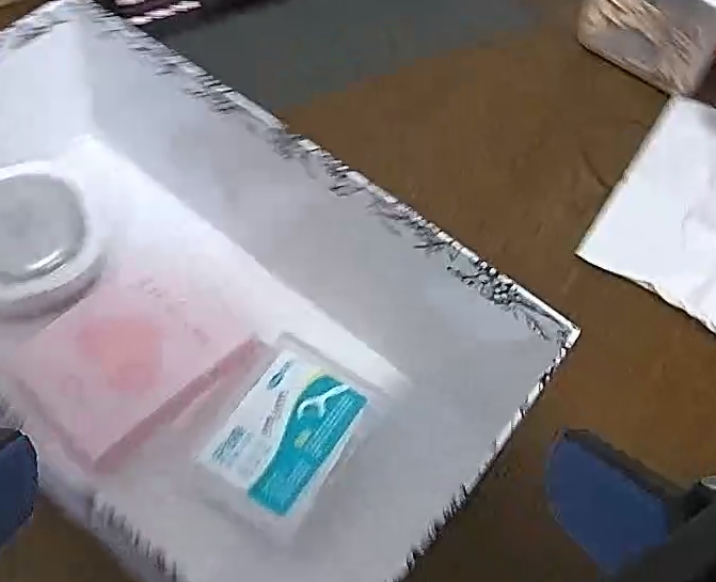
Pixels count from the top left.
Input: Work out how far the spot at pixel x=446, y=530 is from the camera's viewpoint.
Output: 0.339 meters
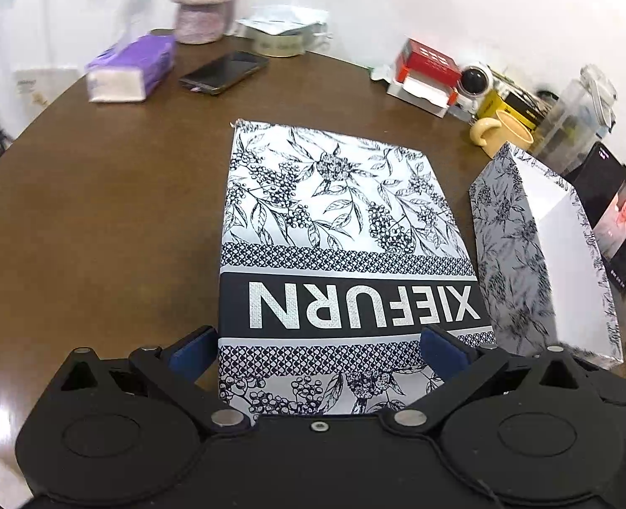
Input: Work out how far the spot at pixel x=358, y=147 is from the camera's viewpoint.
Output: 0.232 meters
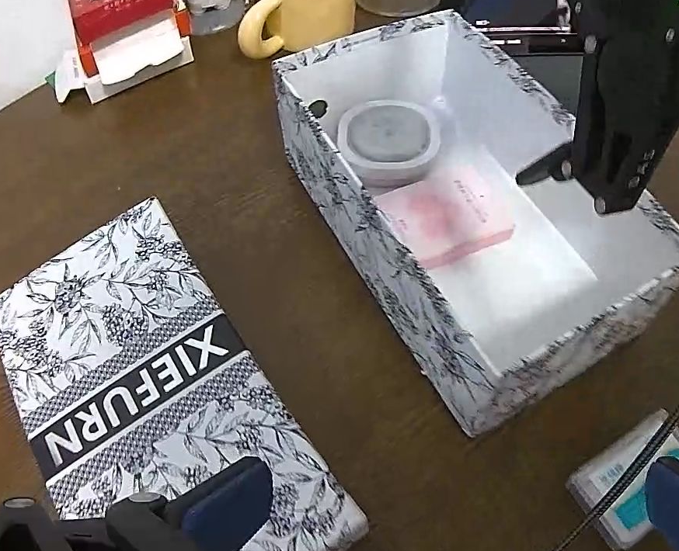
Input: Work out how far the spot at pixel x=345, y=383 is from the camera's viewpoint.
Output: 0.379 meters
